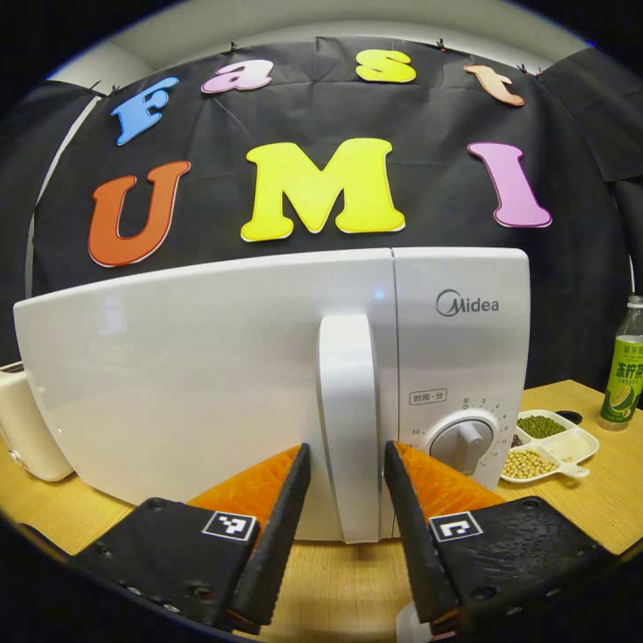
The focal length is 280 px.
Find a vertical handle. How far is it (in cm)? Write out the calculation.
Pixel: (348, 384)
Endpoints: (323, 430), (378, 427)
Apparent size = sqrt((378 - 323)^2 + (430 - 427)^2) = 55 px
Actual size: about 2.1 cm
Depth = focal length * actual size / apparent size = 280 * 2.1 / 55 = 10.7 cm
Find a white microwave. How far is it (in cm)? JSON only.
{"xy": [186, 375], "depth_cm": 11.8}
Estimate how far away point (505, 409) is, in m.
0.124
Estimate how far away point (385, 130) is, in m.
0.538
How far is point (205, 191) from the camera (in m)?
0.509
